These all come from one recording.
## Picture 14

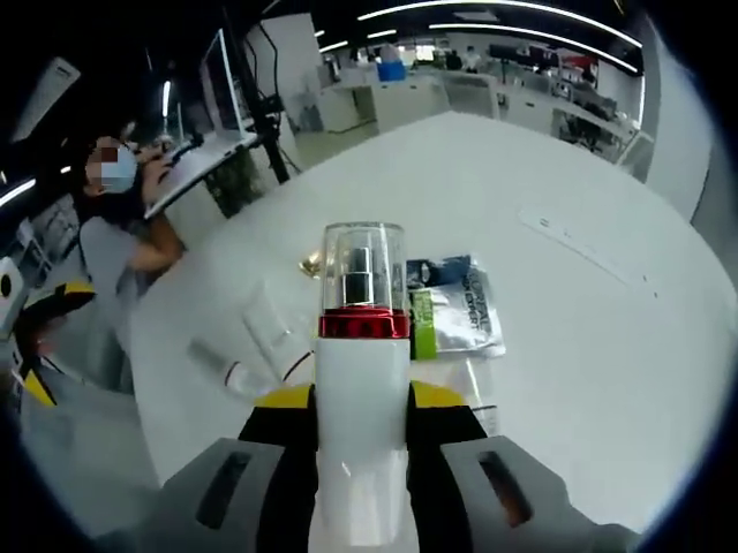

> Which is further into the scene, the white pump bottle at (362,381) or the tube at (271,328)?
The tube
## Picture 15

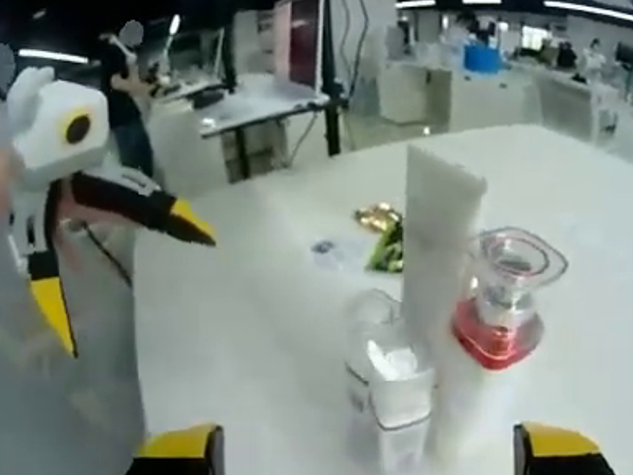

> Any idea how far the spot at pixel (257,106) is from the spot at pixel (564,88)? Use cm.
Around 174 centimeters
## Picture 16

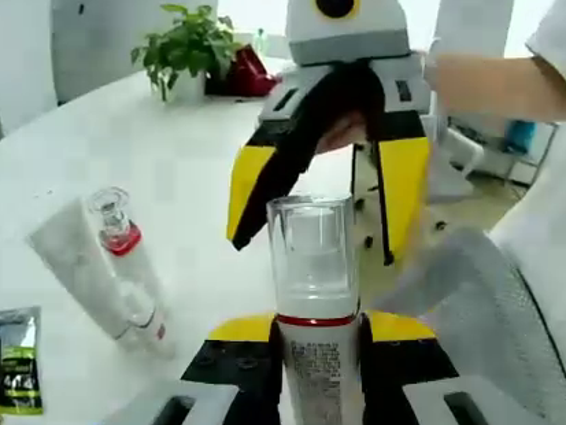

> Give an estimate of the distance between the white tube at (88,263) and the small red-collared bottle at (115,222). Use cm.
Around 5 centimeters
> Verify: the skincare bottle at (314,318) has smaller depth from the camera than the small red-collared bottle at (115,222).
Yes
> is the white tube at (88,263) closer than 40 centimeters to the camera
Yes
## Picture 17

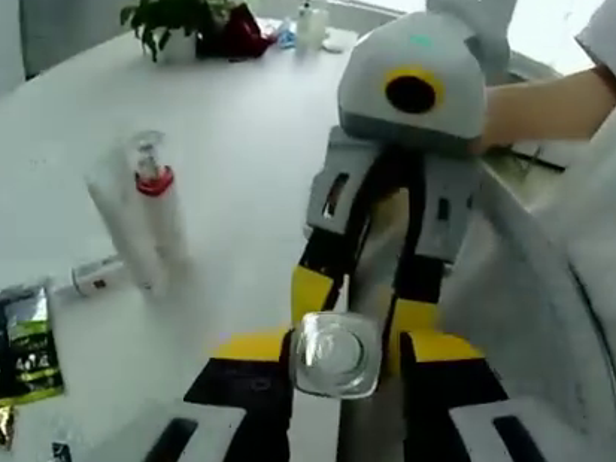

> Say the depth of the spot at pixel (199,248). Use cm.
Around 39 centimeters
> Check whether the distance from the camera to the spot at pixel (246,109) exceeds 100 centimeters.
No
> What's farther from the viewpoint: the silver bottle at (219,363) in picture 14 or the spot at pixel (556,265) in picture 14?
The spot at pixel (556,265) in picture 14
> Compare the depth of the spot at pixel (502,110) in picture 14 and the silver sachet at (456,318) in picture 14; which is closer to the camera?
The silver sachet at (456,318) in picture 14
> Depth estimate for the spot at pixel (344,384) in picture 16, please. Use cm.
Around 9 centimeters
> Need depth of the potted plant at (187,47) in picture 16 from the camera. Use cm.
Around 77 centimeters
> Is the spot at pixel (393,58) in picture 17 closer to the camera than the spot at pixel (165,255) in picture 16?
Yes
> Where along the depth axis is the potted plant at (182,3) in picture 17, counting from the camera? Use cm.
Around 69 centimeters
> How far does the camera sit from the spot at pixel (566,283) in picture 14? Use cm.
Around 21 centimeters
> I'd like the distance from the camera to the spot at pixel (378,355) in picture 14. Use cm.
Around 9 centimeters
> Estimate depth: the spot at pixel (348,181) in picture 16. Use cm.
Around 58 centimeters
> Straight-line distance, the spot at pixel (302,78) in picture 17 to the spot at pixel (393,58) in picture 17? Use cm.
Around 83 centimeters
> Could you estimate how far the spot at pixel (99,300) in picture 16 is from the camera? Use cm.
Around 22 centimeters
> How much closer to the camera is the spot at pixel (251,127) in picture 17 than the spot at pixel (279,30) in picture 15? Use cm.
18 centimeters
